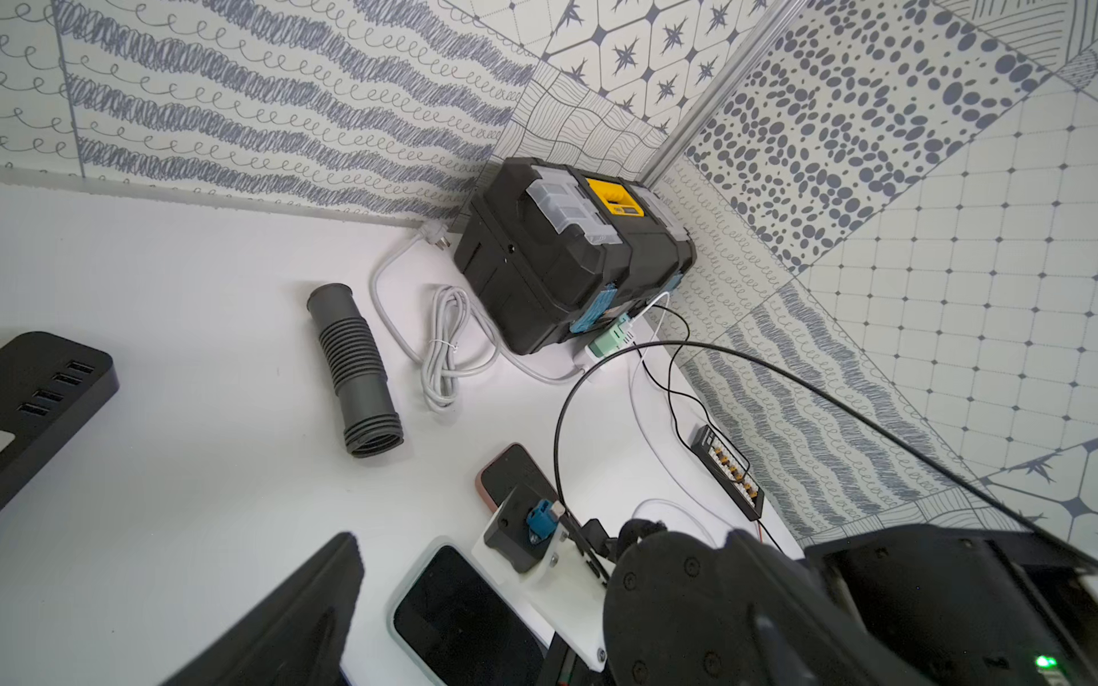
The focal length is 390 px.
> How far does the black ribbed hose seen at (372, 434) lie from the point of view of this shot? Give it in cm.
The camera is 32.6 centimetres from the black ribbed hose seen at (372, 434).
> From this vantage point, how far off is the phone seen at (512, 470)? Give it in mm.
Approximately 417 millimetres.
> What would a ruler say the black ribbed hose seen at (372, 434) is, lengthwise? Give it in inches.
6.5 inches end to end.
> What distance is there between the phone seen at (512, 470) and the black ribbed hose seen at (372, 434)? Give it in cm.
15.6 centimetres
